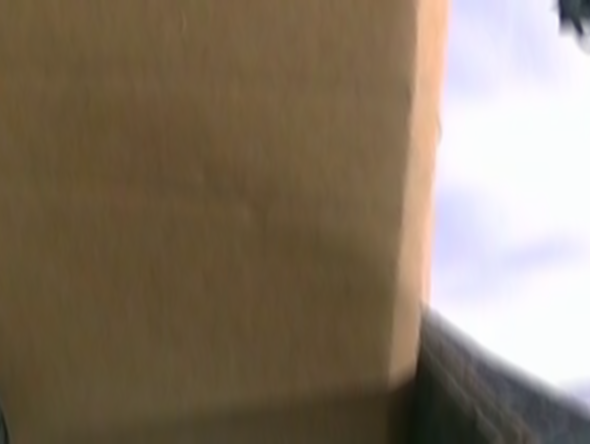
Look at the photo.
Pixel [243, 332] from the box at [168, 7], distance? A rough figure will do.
44 millimetres
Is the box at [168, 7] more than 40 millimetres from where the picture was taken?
yes
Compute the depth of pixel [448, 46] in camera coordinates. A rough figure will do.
677 millimetres
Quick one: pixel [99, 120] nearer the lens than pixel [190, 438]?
yes
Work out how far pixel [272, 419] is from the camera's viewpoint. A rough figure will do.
118 millimetres
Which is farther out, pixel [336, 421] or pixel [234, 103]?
pixel [336, 421]
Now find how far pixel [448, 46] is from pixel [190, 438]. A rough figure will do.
596 millimetres
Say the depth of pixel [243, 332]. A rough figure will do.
112 millimetres
